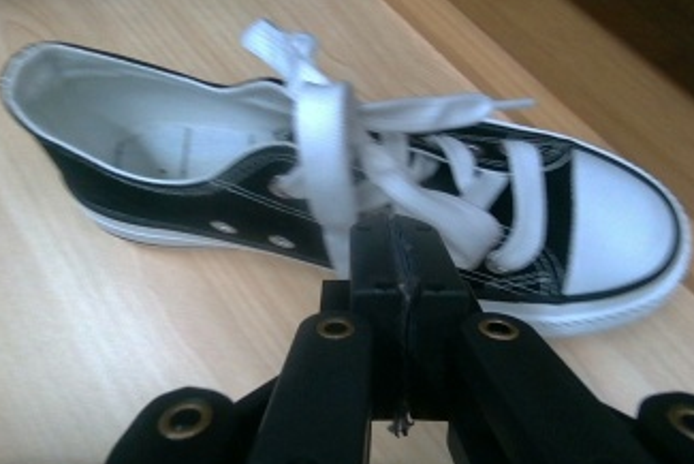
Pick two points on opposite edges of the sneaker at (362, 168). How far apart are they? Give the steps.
Real span ~ 23.6 cm
Edge pixels: (1, 85), (688, 244)
Apparent span = sqrt((688 - 1)**2 + (244 - 85)**2) = 705 px
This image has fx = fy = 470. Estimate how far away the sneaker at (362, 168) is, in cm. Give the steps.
Distance from the camera = focal length * real span / apparent span = 470 * 23.6 / 705 = 15.7 cm
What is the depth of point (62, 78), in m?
0.165
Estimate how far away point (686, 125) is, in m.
0.230
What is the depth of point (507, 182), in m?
0.165
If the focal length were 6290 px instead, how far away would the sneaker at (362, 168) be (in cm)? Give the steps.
Distance from the camera = focal length * real span / apparent span = 6290 * 23.6 / 705 = 210.6 cm
